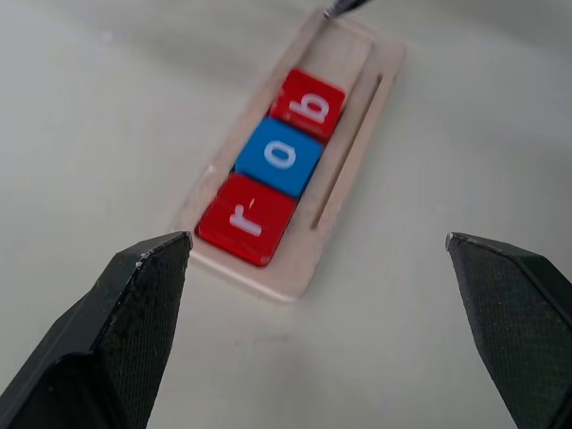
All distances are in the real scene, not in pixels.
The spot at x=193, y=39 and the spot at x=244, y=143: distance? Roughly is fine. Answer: around 69 mm
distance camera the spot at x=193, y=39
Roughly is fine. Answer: around 192 mm
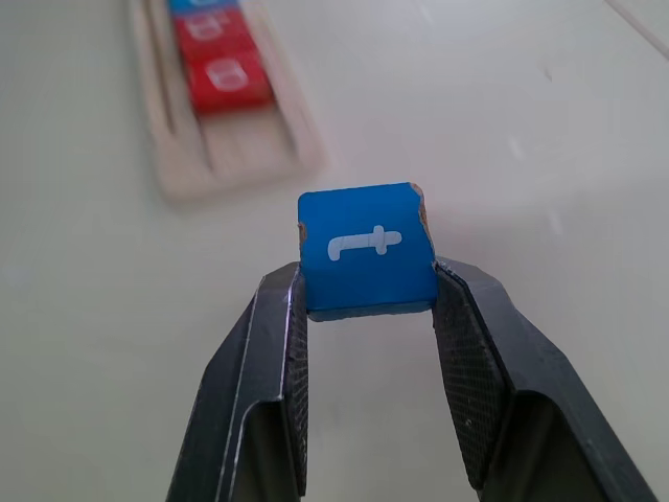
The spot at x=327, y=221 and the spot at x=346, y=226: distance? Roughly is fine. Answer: around 5 mm
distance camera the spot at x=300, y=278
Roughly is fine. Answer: around 92 mm
